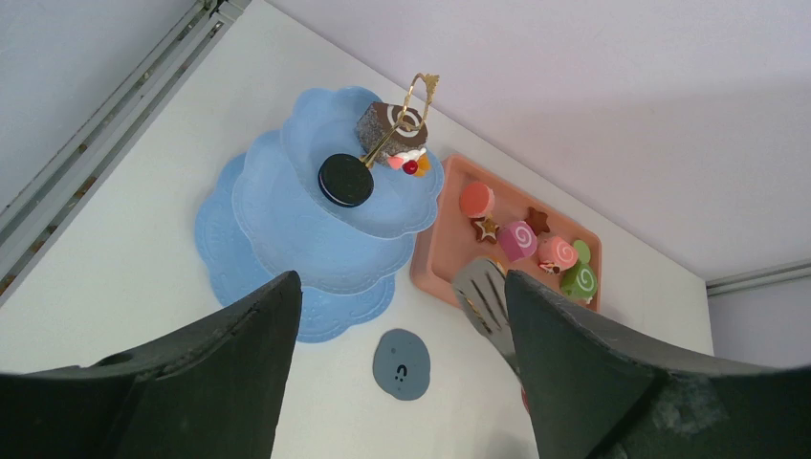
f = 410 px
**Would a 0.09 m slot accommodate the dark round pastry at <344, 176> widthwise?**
Yes

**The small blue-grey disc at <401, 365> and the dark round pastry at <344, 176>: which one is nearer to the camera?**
The dark round pastry

